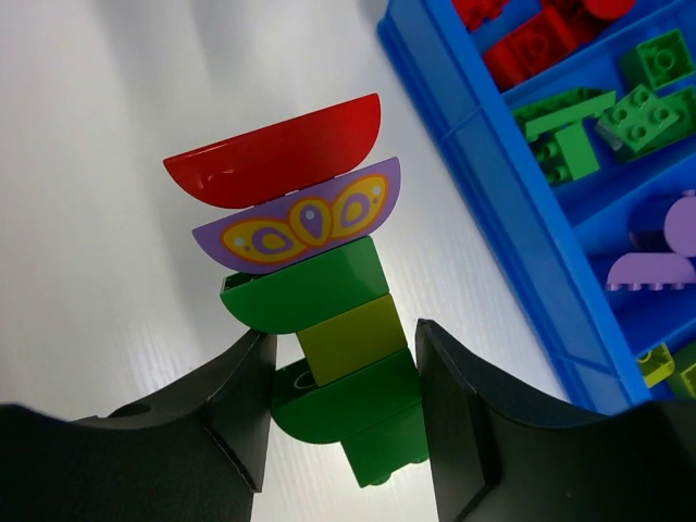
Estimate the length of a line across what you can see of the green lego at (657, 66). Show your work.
True span: about 3.3 cm
Opposite edges: (647, 40), (666, 86)
Span in the image = sqrt((666 - 647)^2 + (86 - 40)^2) = 50 px
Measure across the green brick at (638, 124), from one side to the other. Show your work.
True span: about 3.3 cm
Opposite edges: (619, 102), (652, 141)
Span in the image = sqrt((652 - 619)^2 + (141 - 102)^2) = 51 px
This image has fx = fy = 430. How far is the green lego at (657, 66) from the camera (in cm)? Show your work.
Depth = focal length * true span / span in the image = 430 * 3.3 / 50 = 28.4 cm
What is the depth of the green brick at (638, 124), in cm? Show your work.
Depth = focal length * true span / span in the image = 430 * 3.3 / 51 = 27.8 cm
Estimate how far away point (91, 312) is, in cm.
25.8
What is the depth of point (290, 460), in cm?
27.6
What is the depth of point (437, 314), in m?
0.29
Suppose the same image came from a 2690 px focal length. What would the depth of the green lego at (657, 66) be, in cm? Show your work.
Depth = focal length * true span / span in the image = 2690 * 3.3 / 50 = 177.5 cm
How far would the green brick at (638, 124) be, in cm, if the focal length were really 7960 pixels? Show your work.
Depth = focal length * true span / span in the image = 7960 * 3.3 / 51 = 515.1 cm
